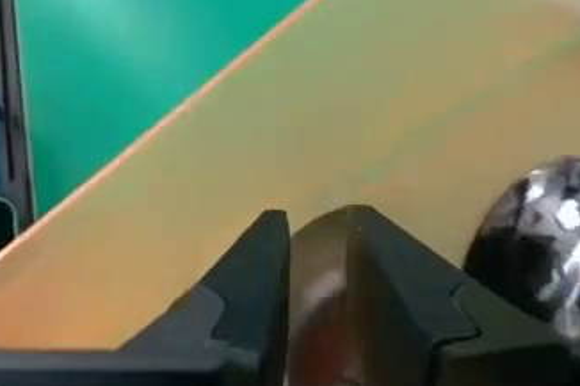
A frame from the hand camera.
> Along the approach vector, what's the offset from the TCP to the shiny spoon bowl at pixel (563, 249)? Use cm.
Estimated 0.7 centimetres.
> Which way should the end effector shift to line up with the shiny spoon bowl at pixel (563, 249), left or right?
Right for the shiny spoon bowl at pixel (563, 249).
